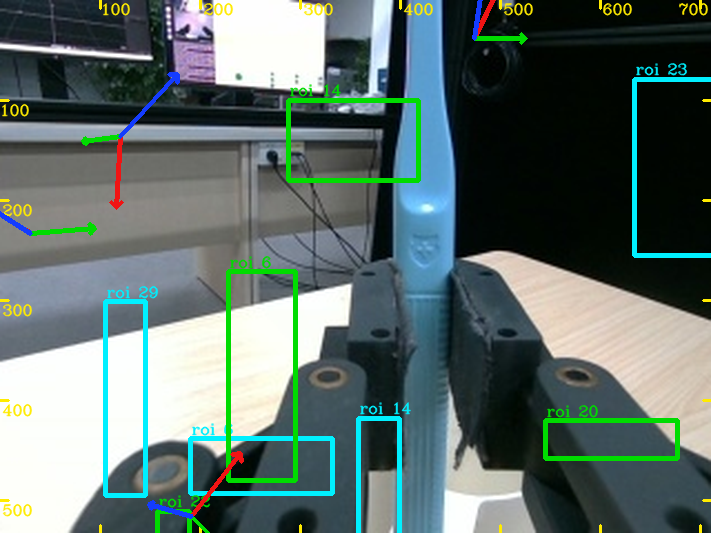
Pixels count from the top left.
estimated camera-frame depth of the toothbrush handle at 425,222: 8.4 cm
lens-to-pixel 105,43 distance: 182.3 cm
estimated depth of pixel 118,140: 130.1 cm
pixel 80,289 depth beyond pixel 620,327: 143.9 cm
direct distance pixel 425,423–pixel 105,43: 214.2 cm
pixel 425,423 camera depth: 9.3 cm
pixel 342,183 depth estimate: 175.0 cm
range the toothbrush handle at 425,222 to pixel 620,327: 48.7 cm
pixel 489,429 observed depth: 7.3 cm
